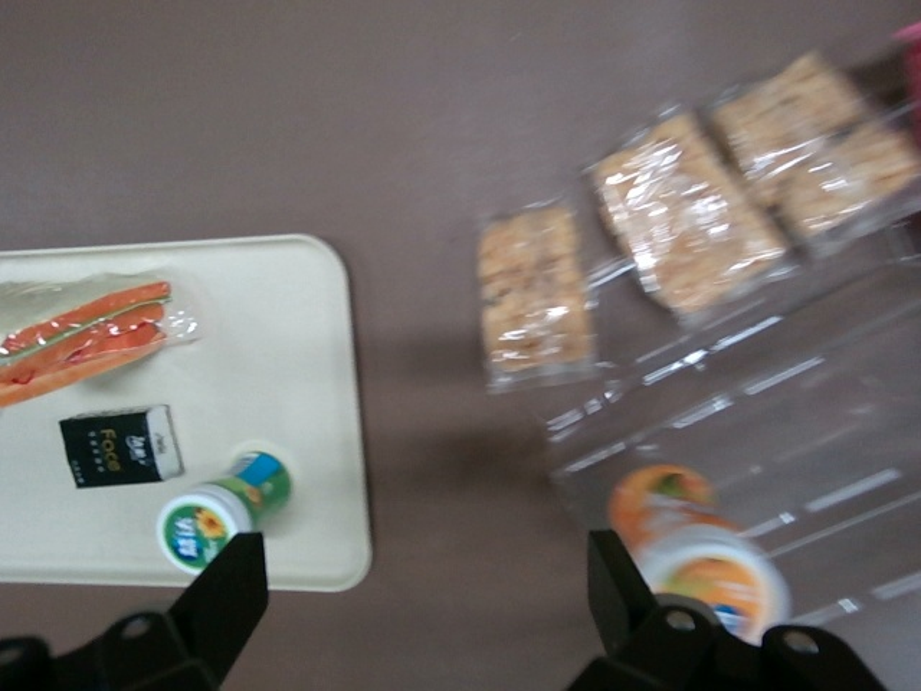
In the left-right direction, the green gum at <216, 520> is displaced from the claw by 144 millimeters left.
The lateral and vertical move bringing the gripper in line with the orange-lidded canister at <691, 554> is 97 millimeters right and 35 millimeters down.
As far as I can tell, the orange-lidded canister at <691, 554> is 214 millimeters from the camera.
Projected onto the approach axis, the distance from the fingertips to the green gum at <216, 520> comes to 172 millimeters.
